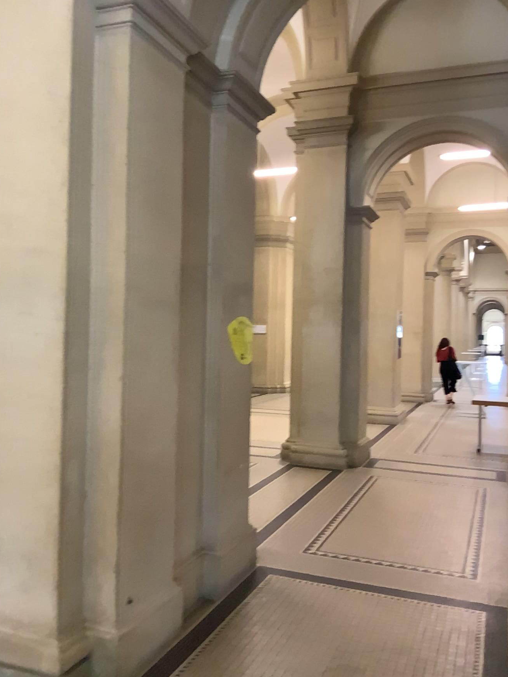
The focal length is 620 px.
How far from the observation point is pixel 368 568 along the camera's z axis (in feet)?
13.8

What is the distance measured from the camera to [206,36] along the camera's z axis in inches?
143

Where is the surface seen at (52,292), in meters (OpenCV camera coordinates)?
(-0.89, -0.20, 2.74)

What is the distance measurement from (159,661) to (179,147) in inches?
105

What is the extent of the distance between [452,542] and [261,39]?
3858mm

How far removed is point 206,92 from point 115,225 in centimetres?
134

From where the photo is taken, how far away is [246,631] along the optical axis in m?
3.38

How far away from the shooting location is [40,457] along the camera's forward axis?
2.77 m

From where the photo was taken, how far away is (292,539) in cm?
473

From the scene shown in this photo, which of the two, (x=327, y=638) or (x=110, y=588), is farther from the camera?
(x=327, y=638)

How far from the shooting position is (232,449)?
4.04m

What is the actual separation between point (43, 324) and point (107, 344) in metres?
0.30

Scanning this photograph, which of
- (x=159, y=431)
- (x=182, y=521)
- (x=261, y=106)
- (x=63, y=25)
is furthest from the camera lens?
(x=261, y=106)

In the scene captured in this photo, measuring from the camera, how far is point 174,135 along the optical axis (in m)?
3.29

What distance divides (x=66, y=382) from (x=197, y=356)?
41.1 inches

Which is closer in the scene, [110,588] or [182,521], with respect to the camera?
[110,588]

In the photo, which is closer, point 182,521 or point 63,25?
point 63,25

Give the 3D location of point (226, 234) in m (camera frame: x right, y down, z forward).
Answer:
(-0.18, -0.66, 3.92)

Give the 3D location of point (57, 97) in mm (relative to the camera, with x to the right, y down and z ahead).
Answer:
(-875, -1074, 2750)

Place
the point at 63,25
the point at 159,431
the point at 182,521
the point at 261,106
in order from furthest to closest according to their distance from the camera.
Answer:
the point at 261,106 > the point at 182,521 > the point at 159,431 > the point at 63,25

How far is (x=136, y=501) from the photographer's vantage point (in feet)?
9.75

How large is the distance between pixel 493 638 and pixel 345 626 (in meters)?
0.78

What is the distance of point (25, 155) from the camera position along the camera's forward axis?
2802mm
